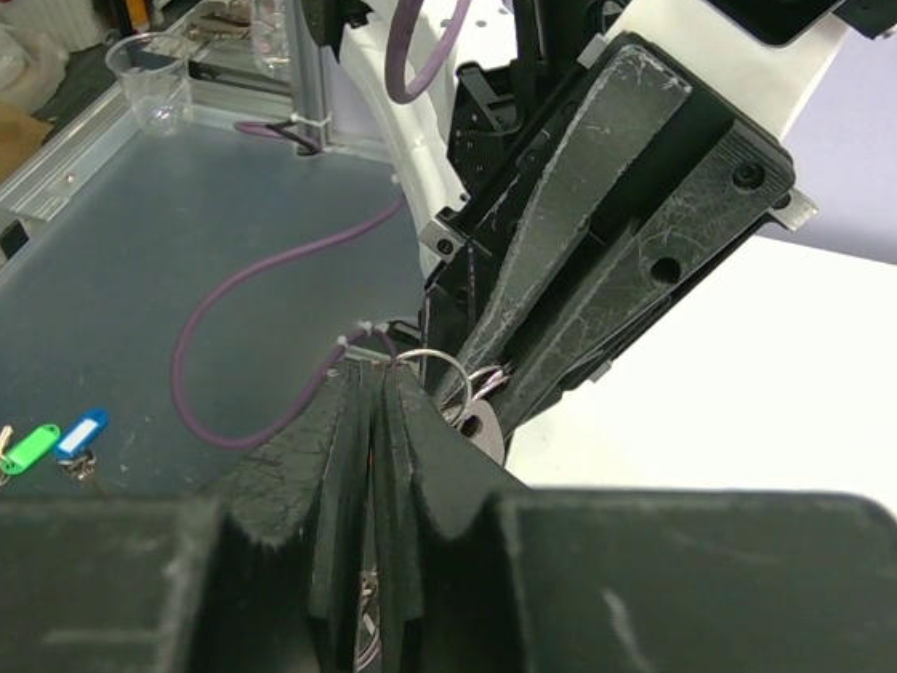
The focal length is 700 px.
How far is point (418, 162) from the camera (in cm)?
48.1
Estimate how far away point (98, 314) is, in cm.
62.9
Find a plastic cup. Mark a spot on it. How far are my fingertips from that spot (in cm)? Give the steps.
Where the fingertips would meet: pixel (370, 382), depth ≈ 14.9 cm
Plastic cup: pixel (165, 88), depth ≈ 81.5 cm
Ahead = object depth − fingertip depth = 81.5 − 14.9 = 66.6 cm
Right of the fingertips ≈ -25.4 cm
Down from the fingertips ≈ -26.3 cm
Distance = √(ahead² + right² + down²) = √(66.6² + (-25.4)² + (-26.3)²) = 76.0 cm
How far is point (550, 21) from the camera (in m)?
0.268
